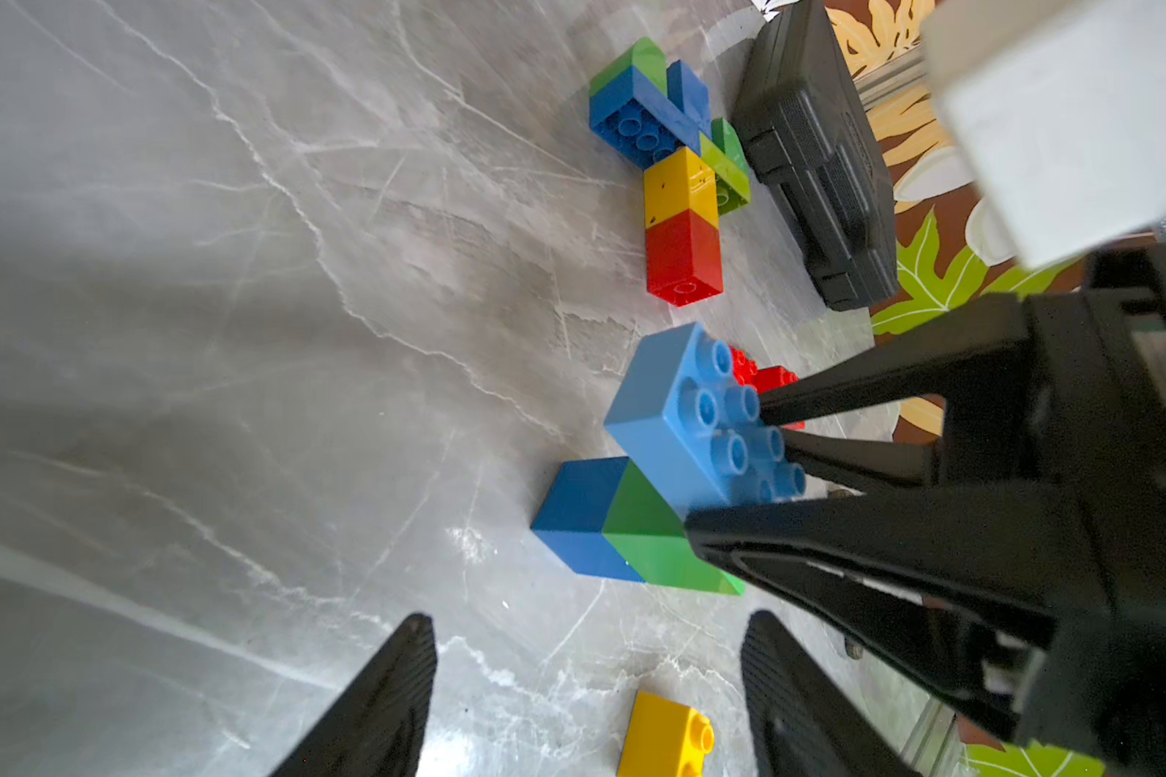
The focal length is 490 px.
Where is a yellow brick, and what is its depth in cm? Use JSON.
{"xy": [667, 732], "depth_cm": 20.3}
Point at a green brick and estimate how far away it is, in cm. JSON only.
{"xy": [643, 528], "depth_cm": 15.9}
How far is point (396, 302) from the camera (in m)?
0.172
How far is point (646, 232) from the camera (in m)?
0.295
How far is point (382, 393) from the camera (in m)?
0.163
